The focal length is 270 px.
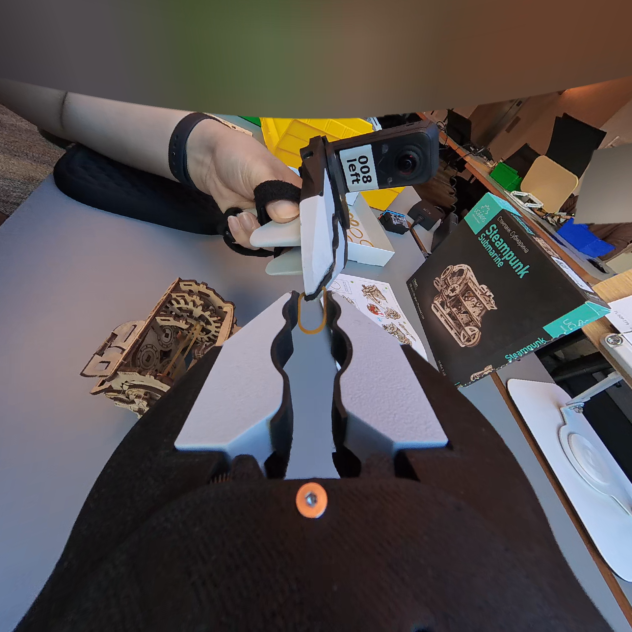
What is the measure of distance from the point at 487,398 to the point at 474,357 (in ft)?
0.314

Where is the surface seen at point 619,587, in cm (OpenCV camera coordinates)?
(31.2, 27.8, 27.2)

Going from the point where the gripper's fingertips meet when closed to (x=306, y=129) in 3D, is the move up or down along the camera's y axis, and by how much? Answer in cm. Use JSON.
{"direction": "up", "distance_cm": 29.1}

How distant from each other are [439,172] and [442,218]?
13.919ft

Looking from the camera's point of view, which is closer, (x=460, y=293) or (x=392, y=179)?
(x=392, y=179)

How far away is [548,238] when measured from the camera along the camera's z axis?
4.776ft

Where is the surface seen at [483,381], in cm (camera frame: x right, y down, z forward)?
(24.2, 9.4, 38.5)

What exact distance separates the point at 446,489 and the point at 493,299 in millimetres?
309

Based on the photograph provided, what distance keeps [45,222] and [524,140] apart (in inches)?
264.84

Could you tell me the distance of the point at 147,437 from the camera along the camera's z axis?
0.065 meters

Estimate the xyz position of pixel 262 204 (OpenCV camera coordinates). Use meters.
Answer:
(-0.037, -0.077, 0.183)

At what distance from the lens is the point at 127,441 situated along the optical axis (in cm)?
6.4

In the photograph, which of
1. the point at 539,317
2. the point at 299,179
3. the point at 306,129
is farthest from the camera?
the point at 306,129

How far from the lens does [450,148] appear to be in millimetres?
2167

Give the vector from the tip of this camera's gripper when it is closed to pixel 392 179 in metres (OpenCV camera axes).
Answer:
(0.070, -0.108, 0.081)

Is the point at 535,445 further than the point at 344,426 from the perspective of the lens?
Yes

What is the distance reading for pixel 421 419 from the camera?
69 mm

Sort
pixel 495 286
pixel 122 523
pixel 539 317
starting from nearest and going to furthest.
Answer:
pixel 122 523 < pixel 539 317 < pixel 495 286

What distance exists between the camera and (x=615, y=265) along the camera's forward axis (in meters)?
3.284

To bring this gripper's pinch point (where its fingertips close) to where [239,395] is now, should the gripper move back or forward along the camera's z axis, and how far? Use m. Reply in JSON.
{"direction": "back", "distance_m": 0.077}

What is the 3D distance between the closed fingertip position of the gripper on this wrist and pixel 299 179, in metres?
0.133

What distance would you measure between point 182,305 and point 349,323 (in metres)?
0.130

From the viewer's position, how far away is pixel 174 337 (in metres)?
0.197

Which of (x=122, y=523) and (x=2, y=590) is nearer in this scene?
(x=122, y=523)

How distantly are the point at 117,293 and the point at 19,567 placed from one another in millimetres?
181

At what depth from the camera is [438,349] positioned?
365mm

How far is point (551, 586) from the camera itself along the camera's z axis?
43 millimetres
